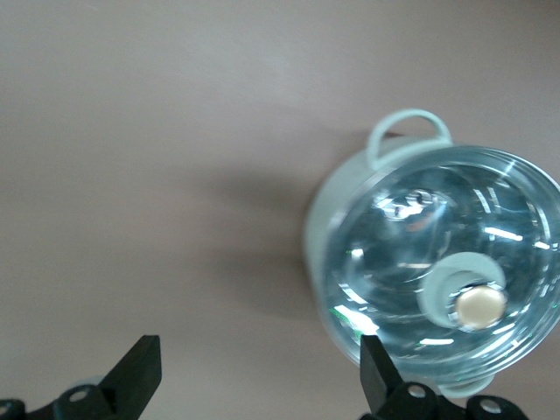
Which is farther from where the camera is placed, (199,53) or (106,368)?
(106,368)

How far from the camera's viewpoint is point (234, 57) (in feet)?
1.27

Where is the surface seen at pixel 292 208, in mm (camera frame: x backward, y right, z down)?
(-433, 13, -7)

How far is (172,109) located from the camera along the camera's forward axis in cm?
40.1

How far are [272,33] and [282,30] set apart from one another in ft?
0.04

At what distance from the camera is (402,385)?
10.9 cm

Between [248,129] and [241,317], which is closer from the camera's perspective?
[248,129]

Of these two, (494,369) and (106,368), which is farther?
(106,368)

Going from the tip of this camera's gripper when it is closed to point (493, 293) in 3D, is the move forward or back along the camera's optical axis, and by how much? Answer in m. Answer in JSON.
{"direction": "forward", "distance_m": 0.093}

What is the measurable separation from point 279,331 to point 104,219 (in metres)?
0.28

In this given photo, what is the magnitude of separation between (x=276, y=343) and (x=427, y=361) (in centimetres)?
20.7

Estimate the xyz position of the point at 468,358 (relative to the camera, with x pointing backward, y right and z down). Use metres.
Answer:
(-0.352, 0.194, 0.151)

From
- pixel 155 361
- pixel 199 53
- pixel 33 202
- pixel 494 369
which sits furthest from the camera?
pixel 33 202

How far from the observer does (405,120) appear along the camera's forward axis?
1.341 ft

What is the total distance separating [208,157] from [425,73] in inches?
10.91

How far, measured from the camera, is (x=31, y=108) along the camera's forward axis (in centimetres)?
39.7

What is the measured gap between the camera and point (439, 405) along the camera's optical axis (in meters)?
0.10

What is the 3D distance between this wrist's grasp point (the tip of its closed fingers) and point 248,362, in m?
0.36

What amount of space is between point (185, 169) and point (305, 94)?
171 millimetres

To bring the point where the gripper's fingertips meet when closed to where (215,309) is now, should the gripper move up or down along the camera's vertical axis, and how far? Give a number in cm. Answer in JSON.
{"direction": "down", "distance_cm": 6.9}

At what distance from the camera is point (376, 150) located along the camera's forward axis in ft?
1.00

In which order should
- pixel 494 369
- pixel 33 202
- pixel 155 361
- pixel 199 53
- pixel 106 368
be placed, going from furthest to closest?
pixel 106 368 > pixel 33 202 > pixel 199 53 > pixel 494 369 > pixel 155 361

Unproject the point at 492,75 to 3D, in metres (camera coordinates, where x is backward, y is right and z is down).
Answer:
(-0.398, 0.248, -0.164)

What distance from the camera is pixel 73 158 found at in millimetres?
412

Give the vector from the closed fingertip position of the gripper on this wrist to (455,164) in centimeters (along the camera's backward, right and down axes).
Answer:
(-13.3, 16.2, -10.6)

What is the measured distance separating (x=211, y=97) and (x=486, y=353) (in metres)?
0.41

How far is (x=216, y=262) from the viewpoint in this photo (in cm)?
44.9
